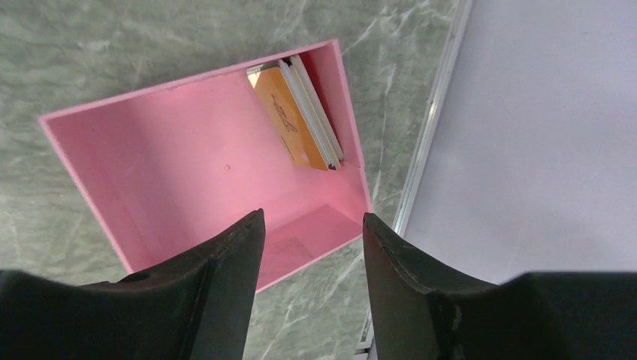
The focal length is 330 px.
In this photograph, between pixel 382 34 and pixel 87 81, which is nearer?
pixel 87 81

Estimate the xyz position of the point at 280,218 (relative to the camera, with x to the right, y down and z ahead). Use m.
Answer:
(-0.040, 0.037, 0.300)

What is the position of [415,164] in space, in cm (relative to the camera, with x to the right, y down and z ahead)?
(10.5, -1.6, 37.4)

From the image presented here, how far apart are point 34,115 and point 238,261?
200 millimetres

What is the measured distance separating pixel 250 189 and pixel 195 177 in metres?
0.05

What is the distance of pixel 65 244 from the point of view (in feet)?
0.76

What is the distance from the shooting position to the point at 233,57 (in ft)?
0.83

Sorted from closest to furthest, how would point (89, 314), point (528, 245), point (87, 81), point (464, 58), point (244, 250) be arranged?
point (89, 314) < point (244, 250) < point (87, 81) < point (528, 245) < point (464, 58)

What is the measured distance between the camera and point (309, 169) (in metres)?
0.30

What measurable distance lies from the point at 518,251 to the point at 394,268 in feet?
0.94

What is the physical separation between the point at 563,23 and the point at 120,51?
38.0cm

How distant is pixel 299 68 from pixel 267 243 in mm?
146

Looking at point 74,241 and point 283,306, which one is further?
point 283,306

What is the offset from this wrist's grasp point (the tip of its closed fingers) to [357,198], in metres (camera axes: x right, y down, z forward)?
(0.032, -0.003, 0.115)

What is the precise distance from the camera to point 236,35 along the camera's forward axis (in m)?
0.25

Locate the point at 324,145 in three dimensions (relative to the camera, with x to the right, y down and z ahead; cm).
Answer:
(0.0, -2.5, 24.6)

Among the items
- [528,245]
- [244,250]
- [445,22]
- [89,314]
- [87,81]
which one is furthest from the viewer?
[445,22]

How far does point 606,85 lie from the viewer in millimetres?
269

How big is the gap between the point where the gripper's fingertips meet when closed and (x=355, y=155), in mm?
103

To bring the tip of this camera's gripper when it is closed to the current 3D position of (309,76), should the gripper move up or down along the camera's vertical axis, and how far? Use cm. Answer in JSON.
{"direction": "up", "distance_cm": 9.4}

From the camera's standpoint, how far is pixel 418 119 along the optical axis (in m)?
0.36

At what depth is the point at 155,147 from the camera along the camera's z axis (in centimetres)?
24.0

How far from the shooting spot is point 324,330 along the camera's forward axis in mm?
365

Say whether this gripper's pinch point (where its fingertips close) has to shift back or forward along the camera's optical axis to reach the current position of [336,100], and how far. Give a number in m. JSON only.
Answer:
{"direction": "forward", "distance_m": 0.080}

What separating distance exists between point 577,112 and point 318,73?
0.23m

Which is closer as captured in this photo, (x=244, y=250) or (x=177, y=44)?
(x=244, y=250)

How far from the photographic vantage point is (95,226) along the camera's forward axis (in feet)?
0.78
